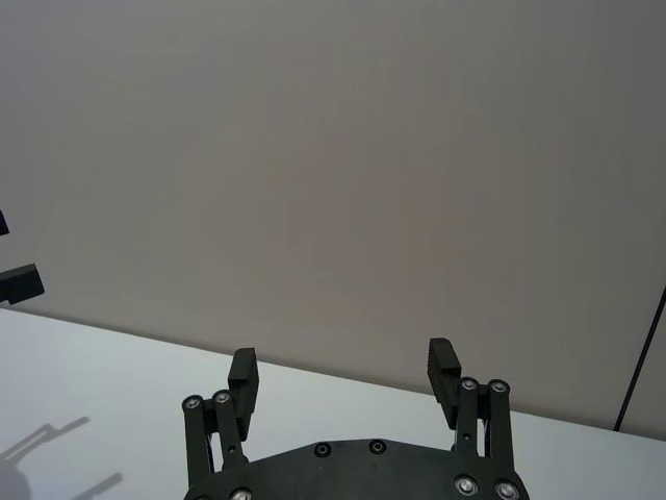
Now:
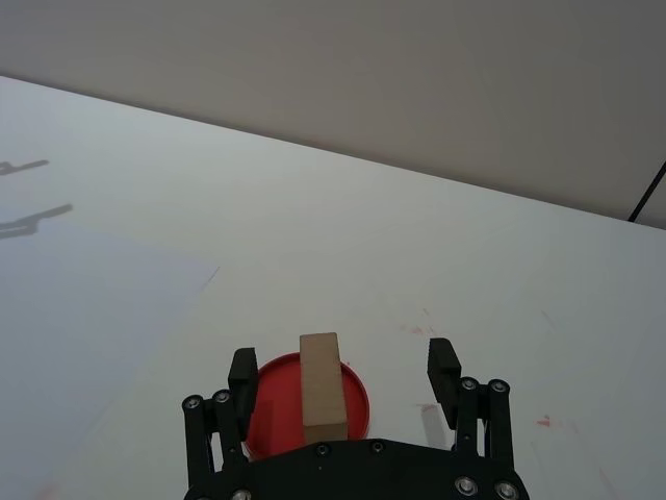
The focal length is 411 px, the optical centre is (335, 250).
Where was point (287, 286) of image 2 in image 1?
out of view
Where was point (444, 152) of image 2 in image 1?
hidden
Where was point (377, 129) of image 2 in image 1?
[387, 360]
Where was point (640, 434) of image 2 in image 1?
out of view
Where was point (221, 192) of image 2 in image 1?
[258, 440]
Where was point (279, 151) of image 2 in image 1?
[301, 384]
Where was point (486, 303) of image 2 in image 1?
out of view
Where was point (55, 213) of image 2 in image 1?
[104, 485]
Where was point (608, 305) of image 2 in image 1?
out of view
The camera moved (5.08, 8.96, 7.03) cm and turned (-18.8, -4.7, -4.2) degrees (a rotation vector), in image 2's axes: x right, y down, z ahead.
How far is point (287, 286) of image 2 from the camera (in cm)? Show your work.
Same point in image 1: out of view, so can't triangulate
Depth ≈ 27.4 cm
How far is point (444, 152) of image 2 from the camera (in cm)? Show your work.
Same point in image 1: hidden, so can't triangulate
Depth ≈ 37.2 cm
